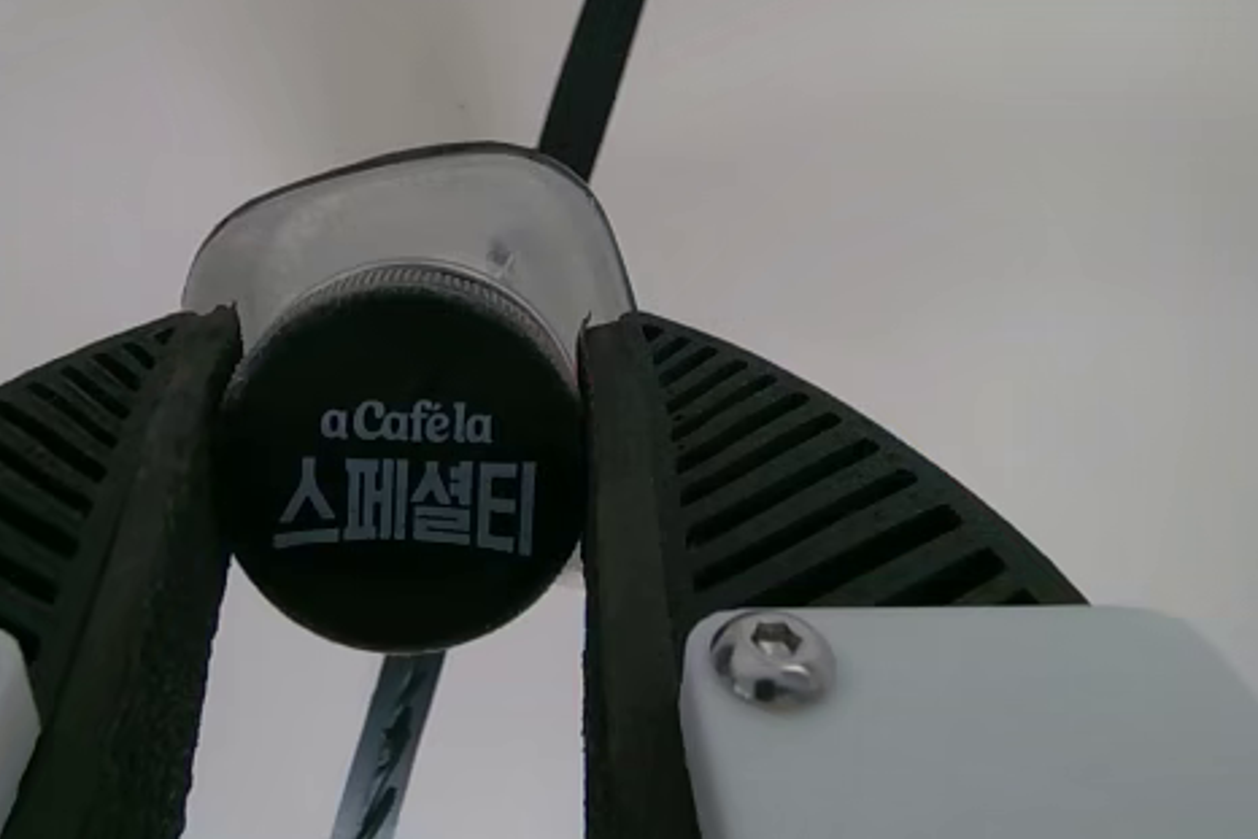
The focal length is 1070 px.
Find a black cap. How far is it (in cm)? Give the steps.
Location: (398, 481)
Endpoints: (402, 268), (402, 651)
Apparent size = 651 − 268 = 383 px
Real size ≈ 3.8 cm
Distance = focal length × real size / apparent size = 1070 × 3.8 / 383 = 10.6 cm
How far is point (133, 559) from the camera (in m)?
0.08
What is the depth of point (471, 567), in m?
0.10
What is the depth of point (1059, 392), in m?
0.35
